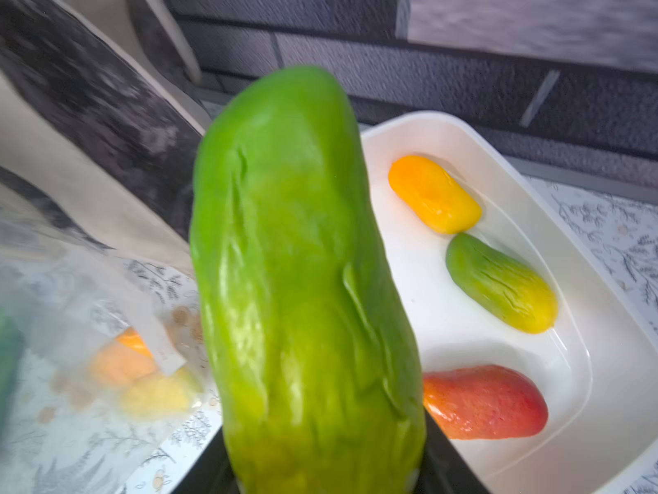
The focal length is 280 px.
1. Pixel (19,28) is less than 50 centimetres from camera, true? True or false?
True
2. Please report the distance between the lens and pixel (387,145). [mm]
366 millimetres
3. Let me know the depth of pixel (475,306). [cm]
32.0 centimetres
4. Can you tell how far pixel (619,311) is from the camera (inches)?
9.3 inches
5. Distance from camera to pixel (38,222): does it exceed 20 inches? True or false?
False
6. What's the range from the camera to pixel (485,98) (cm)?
37.1 centimetres
